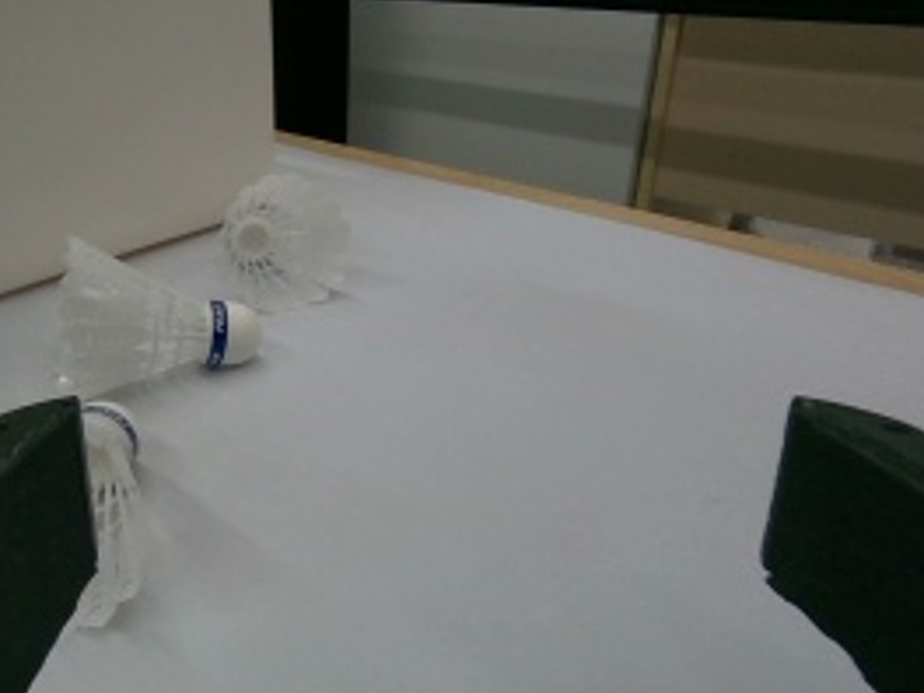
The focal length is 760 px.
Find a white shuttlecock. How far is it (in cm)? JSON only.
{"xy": [285, 232], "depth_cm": 34.8}
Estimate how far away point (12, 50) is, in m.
0.328
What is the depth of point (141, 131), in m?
0.391
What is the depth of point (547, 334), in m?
0.335
